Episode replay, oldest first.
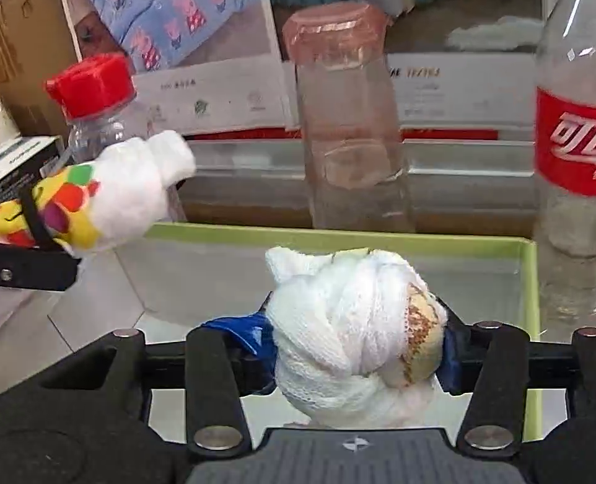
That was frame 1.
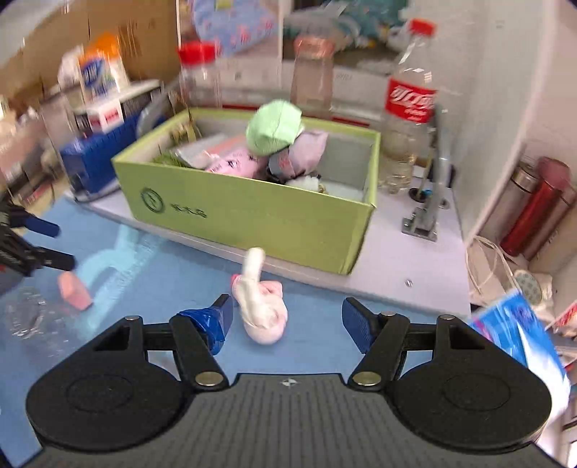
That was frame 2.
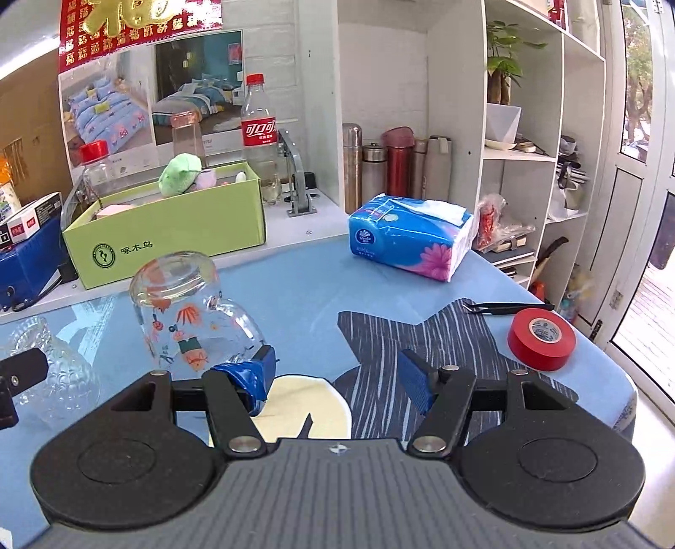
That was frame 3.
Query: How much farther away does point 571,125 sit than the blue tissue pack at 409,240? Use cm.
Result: 44.1 cm
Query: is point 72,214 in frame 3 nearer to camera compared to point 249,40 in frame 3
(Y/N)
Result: Y
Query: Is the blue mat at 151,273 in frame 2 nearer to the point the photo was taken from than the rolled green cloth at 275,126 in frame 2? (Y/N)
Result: N
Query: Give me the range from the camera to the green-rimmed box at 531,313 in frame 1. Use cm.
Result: 16.5 cm
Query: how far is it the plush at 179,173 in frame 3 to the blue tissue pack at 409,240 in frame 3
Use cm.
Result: 29.3 cm
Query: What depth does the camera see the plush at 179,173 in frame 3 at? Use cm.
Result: 34.6 cm
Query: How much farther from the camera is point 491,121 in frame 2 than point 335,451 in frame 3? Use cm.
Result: 18.8 cm
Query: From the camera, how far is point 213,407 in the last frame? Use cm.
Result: 6.9 cm
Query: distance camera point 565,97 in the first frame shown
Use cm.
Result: 15.9 cm
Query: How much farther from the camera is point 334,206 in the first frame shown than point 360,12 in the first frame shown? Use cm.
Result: 6.1 cm
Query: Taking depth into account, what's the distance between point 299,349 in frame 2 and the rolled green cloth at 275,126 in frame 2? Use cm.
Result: 19.5 cm
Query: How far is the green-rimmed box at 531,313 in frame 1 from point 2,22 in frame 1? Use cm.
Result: 55.7 cm
